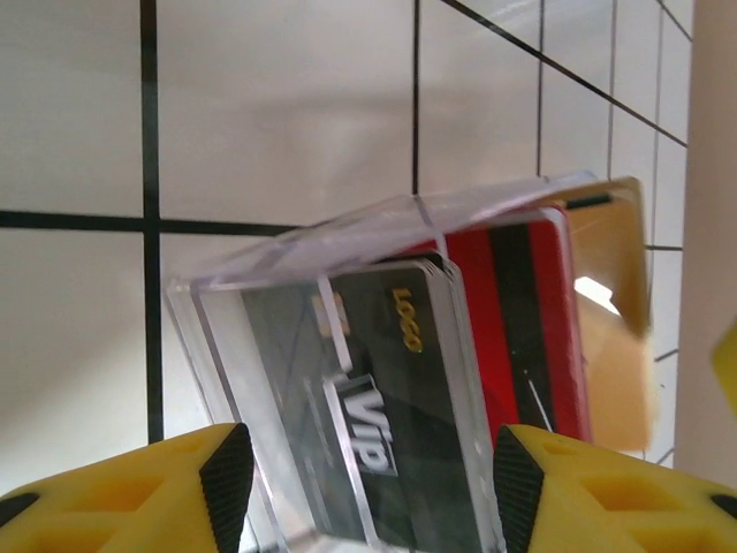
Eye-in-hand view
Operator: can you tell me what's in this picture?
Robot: a clear plastic holder with a dark vip card and other cards, including a red one with a black stripe, sits between yellow gripper fingers over a white tiled surface with dark lines.
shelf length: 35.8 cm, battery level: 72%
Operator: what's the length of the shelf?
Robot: 35.8 cm
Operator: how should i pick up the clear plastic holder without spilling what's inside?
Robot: grip it gently by its sides and keep the open end facing up so the cards don't slide out.
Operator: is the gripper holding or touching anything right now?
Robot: its yellow fingers are on either side of the clear holder of cards, but it's hard to tell if they're actually gripping it.
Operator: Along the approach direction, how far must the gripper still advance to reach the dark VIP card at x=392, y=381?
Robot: 0.8 inches
